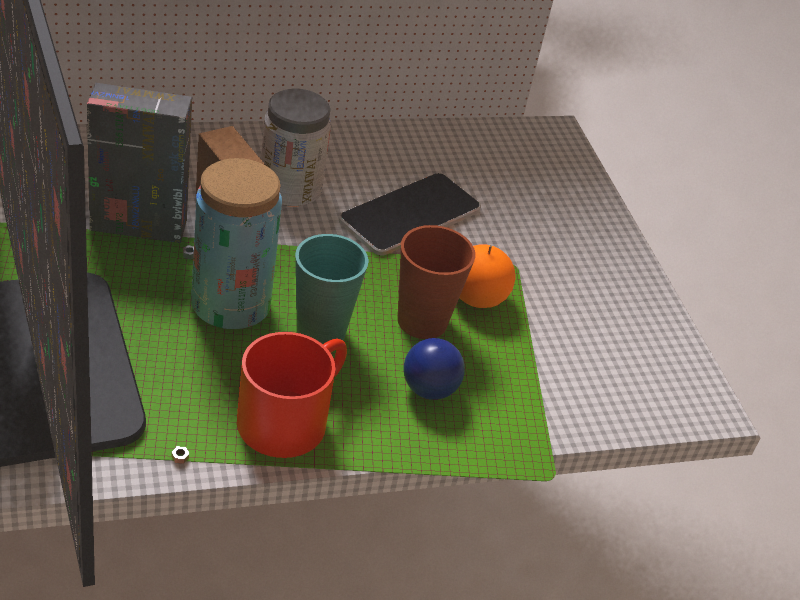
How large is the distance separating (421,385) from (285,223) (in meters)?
0.28

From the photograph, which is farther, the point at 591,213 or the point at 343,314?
the point at 591,213

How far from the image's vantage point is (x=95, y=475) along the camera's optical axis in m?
1.05

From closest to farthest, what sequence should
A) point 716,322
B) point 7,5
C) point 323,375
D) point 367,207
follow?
point 7,5 < point 323,375 < point 367,207 < point 716,322

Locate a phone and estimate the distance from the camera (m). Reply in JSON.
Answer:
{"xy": [408, 212], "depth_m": 1.356}

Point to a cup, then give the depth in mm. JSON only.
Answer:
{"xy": [323, 296], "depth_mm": 1136}

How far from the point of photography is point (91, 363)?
1.12 m

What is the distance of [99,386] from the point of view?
3.623 ft

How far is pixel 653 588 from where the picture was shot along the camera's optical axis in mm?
1999

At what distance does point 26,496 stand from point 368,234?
0.46m

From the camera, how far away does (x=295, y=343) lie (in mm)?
1101

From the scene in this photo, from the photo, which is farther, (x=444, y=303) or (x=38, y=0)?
(x=444, y=303)

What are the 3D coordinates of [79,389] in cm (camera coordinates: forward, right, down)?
(72.9, -18.7, 5.2)

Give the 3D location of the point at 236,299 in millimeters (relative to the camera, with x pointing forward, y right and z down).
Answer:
(1162, -152, 0)

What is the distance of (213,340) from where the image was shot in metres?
1.18

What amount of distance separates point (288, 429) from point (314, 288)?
0.14 metres

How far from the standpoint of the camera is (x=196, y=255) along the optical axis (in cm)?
115.3

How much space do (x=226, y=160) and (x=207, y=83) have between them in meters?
0.49

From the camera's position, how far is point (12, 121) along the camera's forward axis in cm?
90.2
